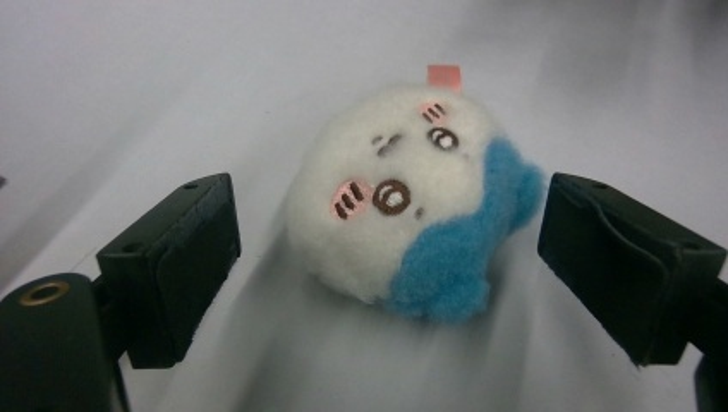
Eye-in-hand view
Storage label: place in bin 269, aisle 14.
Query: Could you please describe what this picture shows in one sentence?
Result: A round white and blue plush toy with an embroidered face lies on a pale surface between two dark gripper jaws.
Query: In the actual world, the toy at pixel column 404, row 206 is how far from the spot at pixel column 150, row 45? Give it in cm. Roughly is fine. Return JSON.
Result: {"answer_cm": 13}
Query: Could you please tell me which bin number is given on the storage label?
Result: The storage label gives bin 269.
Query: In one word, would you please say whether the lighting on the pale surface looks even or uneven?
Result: Uneven
